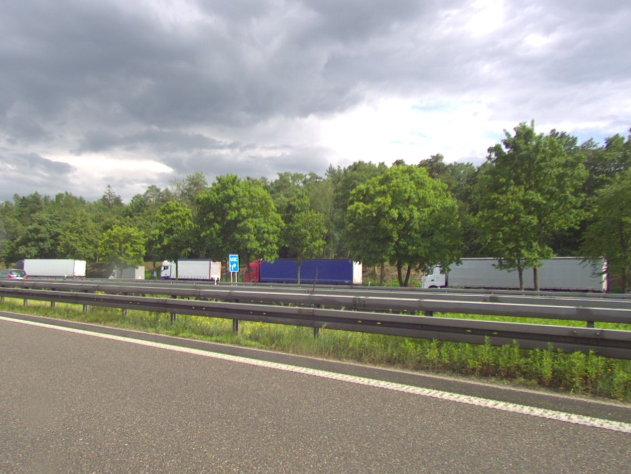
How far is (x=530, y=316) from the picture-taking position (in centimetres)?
660

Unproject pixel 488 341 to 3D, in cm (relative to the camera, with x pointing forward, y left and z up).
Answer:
(664, -218, -129)

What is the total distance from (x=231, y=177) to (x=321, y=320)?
138 ft

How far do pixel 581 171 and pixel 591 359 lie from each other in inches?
1209

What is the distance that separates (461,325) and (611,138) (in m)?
81.1

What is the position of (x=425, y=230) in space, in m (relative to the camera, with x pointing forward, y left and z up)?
(38.48, -8.06, 0.42)

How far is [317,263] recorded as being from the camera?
206ft

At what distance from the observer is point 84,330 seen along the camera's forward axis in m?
11.7

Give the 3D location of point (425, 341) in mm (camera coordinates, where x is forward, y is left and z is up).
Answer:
(7662, -1618, -1510)

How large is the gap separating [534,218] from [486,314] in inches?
1132

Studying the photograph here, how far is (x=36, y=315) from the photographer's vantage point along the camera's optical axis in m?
13.6

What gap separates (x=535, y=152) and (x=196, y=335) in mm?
31141

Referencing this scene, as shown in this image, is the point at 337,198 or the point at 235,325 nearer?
the point at 235,325

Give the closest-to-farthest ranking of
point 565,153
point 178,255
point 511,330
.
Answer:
point 511,330 < point 565,153 < point 178,255

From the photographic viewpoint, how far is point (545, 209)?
117 feet

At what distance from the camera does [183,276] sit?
239 feet

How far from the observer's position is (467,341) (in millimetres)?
6790

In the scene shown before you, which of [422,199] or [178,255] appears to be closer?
[422,199]

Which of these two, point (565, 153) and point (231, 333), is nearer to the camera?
point (231, 333)

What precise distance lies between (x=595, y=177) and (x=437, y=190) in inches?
415

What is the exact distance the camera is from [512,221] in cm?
3613

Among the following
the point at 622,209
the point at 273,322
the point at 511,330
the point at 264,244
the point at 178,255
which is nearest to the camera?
the point at 511,330

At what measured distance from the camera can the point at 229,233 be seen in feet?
171
